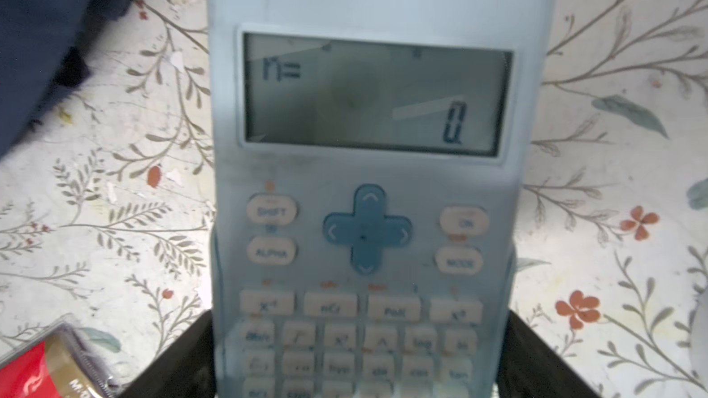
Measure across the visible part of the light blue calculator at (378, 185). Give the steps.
Real size ≈ 7.0 cm
Edges: (216, 185), (520, 185)
Size in pixels = 520 - 216 = 304 px
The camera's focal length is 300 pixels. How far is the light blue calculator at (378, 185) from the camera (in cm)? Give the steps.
Distance = focal length × real size / size in pixels = 300 × 7.0 / 304 = 6.9 cm
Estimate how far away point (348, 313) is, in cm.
7.4
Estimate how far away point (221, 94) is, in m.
0.065
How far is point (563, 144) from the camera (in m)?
0.133
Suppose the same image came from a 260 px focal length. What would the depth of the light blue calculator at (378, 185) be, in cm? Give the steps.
Distance = focal length × real size / size in pixels = 260 × 7.0 / 304 = 6.0 cm
